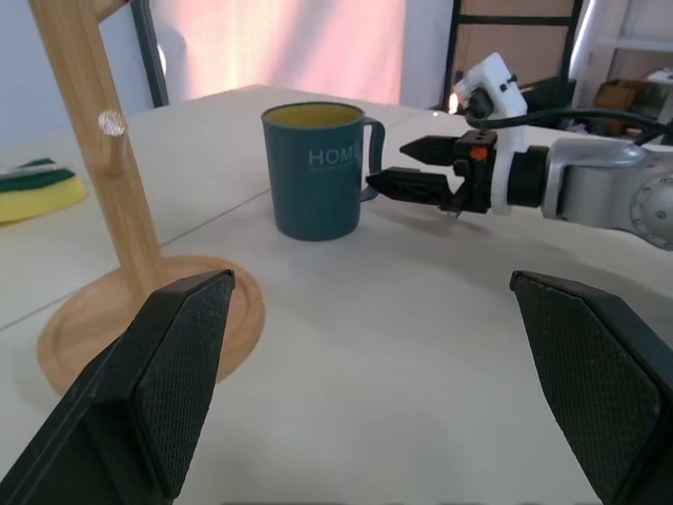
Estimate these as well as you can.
Question: Need depth of the point at <54, 192> from the camera. I need it in centimeters.
Answer: ~39.6 cm

Question: Measure the straight-line distance from the point at <85, 115> to the point at <608, 276>. I need it in centimeters.
Answer: ~34.2 cm

Question: What's the camera depth reading for the point at <85, 115> in centimeters?
Answer: ~18.2 cm

Question: Please determine how far apart the point at <116, 188> and the point at <54, 192> are. I need it in centimeters.
Answer: ~25.5 cm

Question: Distance to the point at <445, 312> exceeds distance to the point at <179, 484> by how much in centimeters?
Answer: ~20.2 cm

Question: distance camera the point at <641, 421>
I need it in centimeters.
Answer: ~6.0 cm

Question: Kindly provide the distance between the point at <445, 312> and the point at <641, 421>. I need it in centimeters.
Answer: ~21.5 cm

Question: How far is the point at <608, 276> from where the picture was taken in centimeters?
Answer: ~30.1 cm

